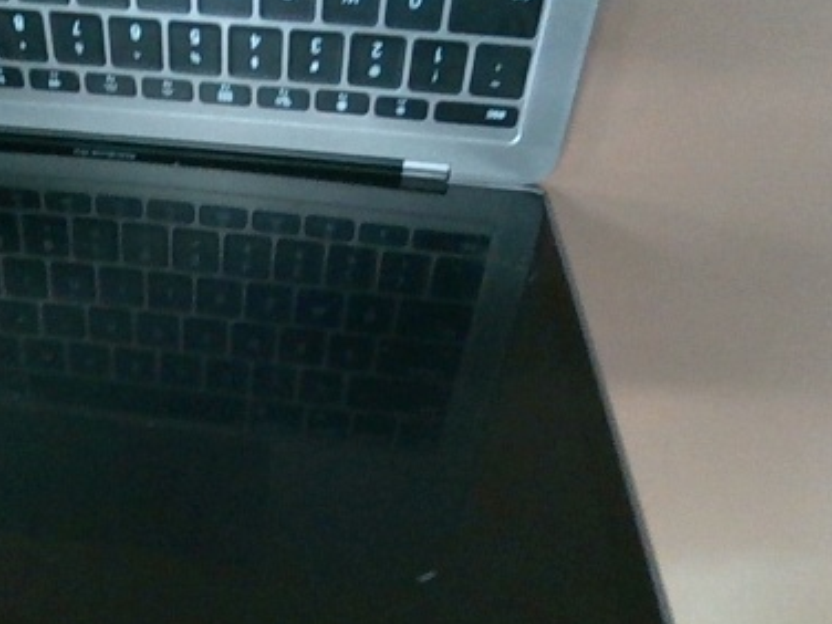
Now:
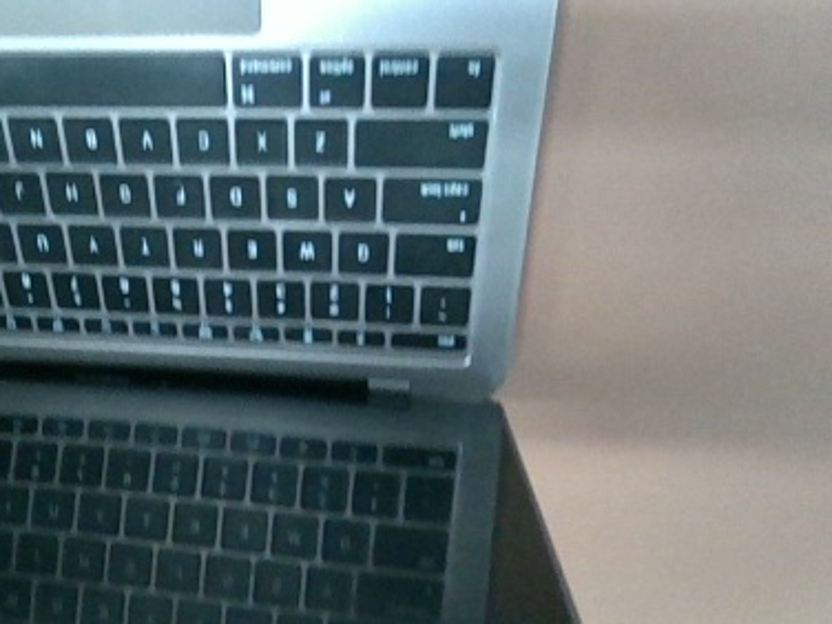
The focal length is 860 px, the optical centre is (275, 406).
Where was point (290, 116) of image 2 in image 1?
out of view
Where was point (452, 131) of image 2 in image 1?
out of view
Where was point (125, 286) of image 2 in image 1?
[135, 33]
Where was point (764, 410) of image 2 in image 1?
[822, 213]
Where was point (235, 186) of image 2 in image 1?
out of view
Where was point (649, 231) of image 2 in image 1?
out of view
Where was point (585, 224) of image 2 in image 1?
out of view
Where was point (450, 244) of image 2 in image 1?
out of view
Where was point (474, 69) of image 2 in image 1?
out of view
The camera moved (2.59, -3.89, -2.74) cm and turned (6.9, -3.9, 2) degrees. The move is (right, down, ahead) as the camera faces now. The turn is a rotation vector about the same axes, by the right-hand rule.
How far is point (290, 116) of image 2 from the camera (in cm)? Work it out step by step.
Match in image 1: out of view, so can't triangulate
Depth ≈ 26.7 cm
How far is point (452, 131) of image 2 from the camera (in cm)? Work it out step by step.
Match in image 1: out of view, so can't triangulate
Depth ≈ 26.2 cm
